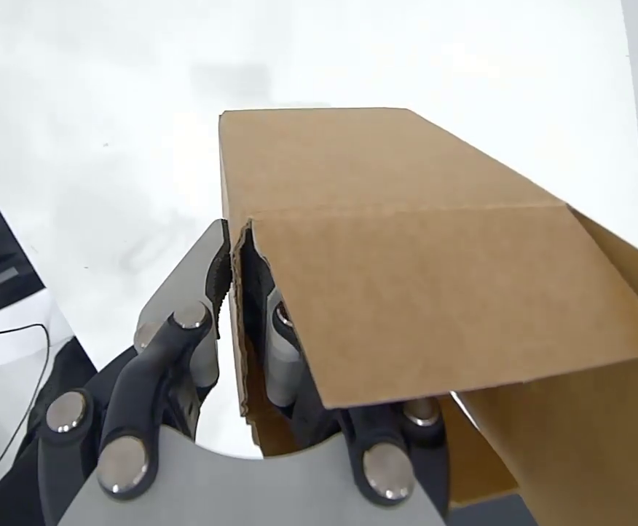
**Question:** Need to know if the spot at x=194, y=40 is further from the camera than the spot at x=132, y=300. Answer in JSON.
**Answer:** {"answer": false}

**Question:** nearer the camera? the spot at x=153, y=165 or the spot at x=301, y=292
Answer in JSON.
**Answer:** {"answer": "spot at x=301, y=292"}

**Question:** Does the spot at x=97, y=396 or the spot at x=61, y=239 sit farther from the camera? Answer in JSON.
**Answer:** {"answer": "spot at x=61, y=239"}

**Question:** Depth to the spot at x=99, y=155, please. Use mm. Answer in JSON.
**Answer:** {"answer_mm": 287}

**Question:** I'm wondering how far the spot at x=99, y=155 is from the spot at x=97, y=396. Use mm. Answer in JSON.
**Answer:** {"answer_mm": 295}

